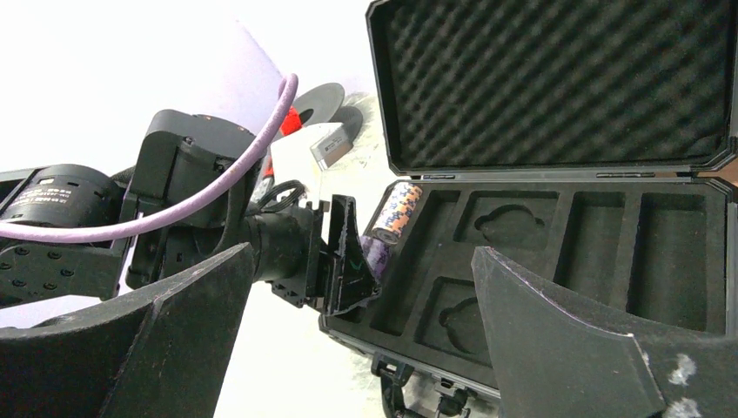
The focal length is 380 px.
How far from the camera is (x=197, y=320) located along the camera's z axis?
104 mm

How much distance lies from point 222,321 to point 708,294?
0.982ft

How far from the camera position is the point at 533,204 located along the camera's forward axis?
376mm

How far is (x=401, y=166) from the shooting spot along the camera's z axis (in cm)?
49.4

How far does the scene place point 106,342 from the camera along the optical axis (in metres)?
0.07

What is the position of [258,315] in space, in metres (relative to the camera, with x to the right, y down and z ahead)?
(-0.171, 0.159, 0.552)

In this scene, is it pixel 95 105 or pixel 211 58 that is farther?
pixel 211 58

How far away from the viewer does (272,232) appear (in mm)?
291

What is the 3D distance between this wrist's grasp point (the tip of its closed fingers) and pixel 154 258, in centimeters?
16.2

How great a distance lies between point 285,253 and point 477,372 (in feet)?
0.57

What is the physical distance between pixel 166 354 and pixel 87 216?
17.8 centimetres

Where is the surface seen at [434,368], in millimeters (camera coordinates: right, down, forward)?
(48, 133, 310)

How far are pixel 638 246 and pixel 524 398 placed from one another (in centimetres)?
25.9

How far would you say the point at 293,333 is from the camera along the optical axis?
49.3 cm

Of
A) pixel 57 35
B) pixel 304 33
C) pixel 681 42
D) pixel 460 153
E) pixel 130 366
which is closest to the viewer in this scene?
pixel 130 366

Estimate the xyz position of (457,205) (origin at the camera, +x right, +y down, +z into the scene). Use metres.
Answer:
(0.089, -0.002, 0.411)

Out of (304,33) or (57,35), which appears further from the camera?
(304,33)

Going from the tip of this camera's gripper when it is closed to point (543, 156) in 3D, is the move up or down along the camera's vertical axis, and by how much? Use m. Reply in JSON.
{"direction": "up", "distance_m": 0.071}

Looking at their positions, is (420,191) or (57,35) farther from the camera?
(57,35)

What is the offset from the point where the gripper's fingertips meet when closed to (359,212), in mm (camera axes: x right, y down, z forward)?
(-19, -10, 426)

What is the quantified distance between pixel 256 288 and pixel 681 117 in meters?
0.56

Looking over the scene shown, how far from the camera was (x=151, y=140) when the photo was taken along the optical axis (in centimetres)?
20.9

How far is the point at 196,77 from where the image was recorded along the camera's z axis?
2.512ft

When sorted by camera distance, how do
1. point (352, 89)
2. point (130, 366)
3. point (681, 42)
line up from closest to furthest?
point (130, 366)
point (681, 42)
point (352, 89)

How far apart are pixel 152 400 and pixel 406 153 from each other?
0.44 meters

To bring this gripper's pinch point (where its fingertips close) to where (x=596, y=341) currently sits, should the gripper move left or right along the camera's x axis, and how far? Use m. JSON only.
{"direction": "right", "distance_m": 0.045}

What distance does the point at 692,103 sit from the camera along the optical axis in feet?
0.99
